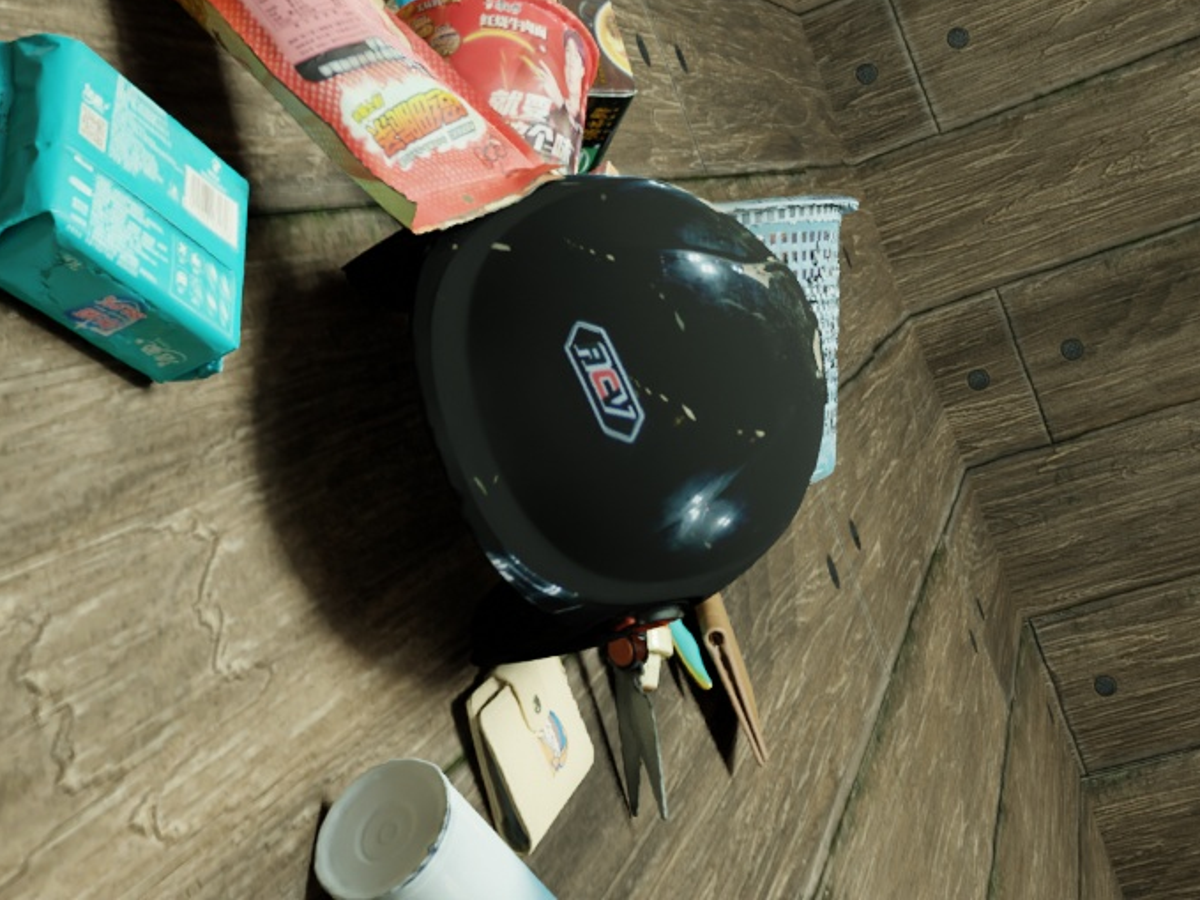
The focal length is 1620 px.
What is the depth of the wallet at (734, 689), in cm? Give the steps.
Endpoints: (705, 599), (762, 763)
Real span ≈ 12.6 cm
Apparent span = √((762 − 705)² + (763 − 599)²) = 174 px
Distance from the camera = focal length × real span / apparent span = 1620 × 12.6 / 174 = 117.3 cm
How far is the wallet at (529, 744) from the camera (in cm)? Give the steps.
Endpoints: (490, 672), (542, 840)
Real span ≈ 9.3 cm
Apparent span = √((542 − 490)² + (840 − 672)²) = 176 px
Distance from the camera = focal length × real span / apparent span = 1620 × 9.3 / 176 = 85.6 cm
